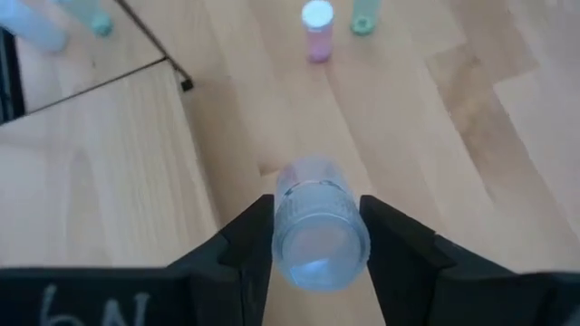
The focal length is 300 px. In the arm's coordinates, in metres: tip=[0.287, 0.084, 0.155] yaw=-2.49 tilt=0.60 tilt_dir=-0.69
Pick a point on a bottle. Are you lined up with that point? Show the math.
Bottle: pixel (321, 240)
Spot straight below the gripper: (318, 213)
Gap right in the picture ≈ 0.002 m
Gap up in the picture ≈ -0.009 m
Picture right, in the arm's axes = (cos(yaw), sin(yaw)) = (cos(-2.49), sin(-2.49)) = (-0.795, -0.606)
Picture up, in the arm's axes = (-sin(yaw), cos(yaw)) = (0.606, -0.795)
Move = gap right · picture right + gap up · picture up = 0.002 · (-0.795, -0.606) + (-0.009) · (0.606, -0.795) = (-0.007, 0.006) m
Target = tip + move = (0.287, 0.084) + (-0.007, 0.006) = (0.280, 0.090) m
Distance to move = √((-0.007)² + 0.006²) = 0.009 m
Lined up (within 0.02 m)? 0.009 < 0.02, so yes
